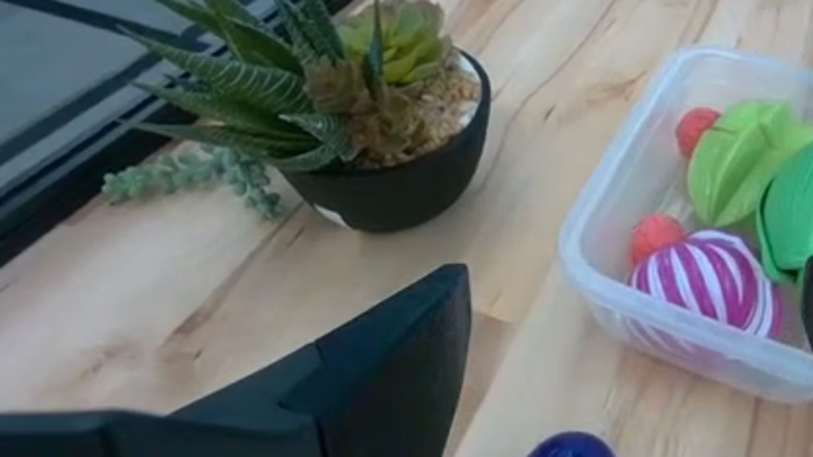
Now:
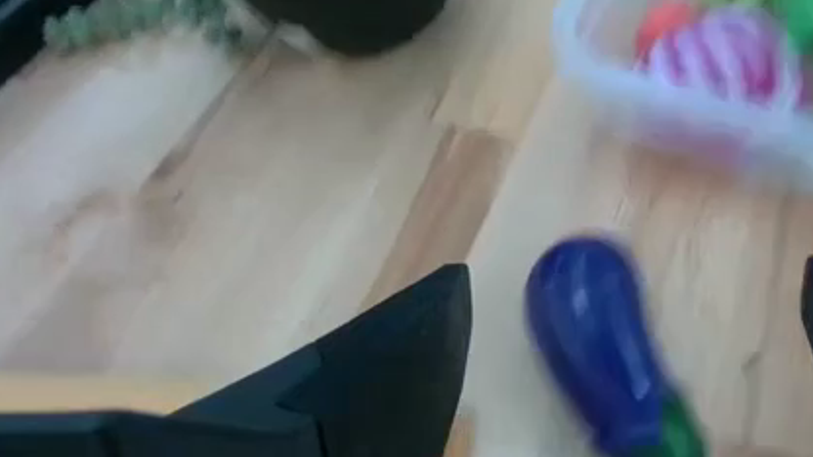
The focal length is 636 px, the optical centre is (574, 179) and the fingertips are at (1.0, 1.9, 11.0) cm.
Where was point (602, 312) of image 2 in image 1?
out of view
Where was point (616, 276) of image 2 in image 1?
out of view
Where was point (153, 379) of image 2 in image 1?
out of view
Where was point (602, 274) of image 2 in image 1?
out of view
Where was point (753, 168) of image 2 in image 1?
[730, 374]
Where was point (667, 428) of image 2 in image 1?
out of view
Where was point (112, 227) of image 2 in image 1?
[133, 379]
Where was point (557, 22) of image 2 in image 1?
[565, 233]
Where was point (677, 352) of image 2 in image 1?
out of view
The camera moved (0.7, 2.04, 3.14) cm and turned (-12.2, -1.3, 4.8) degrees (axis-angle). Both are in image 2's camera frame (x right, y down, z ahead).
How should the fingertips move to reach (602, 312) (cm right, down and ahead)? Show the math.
Same point in image 1: out of view, so can't triangulate
Depth by eye ≈ 17.2 cm
Right of the camera = (x - centre x) × depth / focal length = (602 - 574) × 17.2 / 636 = 0.8 cm
Down from the camera = (y - centre y) × depth / focal length = (312 - 179) × 17.2 / 636 = 3.6 cm
From the fingertips = (right, down, depth) - fingertips = (0.8, 3.6, 17.2) - (1.0, 1.9, 11.0) = (-0.2, 1.7, 6.2) cm
Between the fingers? no
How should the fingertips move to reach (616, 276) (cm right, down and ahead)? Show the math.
Same point in image 1: out of view, so can't triangulate
Depth by eye ≈ 17.8 cm
Right of the camera = (x - centre x) × depth / focal length = (616 - 574) × 17.8 / 636 = 1.2 cm
Down from the camera = (y - centre y) × depth / focal length = (276 - 179) × 17.8 / 636 = 2.7 cm
From the fingertips = (right, down, depth) - fingertips = (1.2, 2.7, 17.8) - (1.0, 1.9, 11.0) = (0.2, 0.8, 6.8) cm
Between the fingers? no
